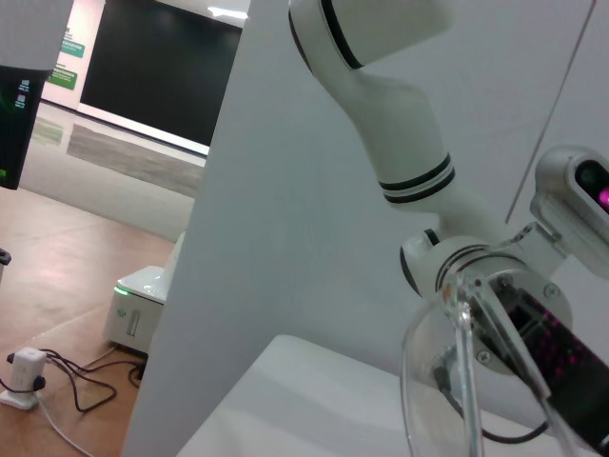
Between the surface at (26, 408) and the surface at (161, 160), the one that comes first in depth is the surface at (26, 408).
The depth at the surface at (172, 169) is 5.94 m.
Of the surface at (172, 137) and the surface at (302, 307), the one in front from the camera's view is the surface at (302, 307).
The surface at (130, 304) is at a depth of 2.38 m.
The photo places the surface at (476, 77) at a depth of 0.71 m.
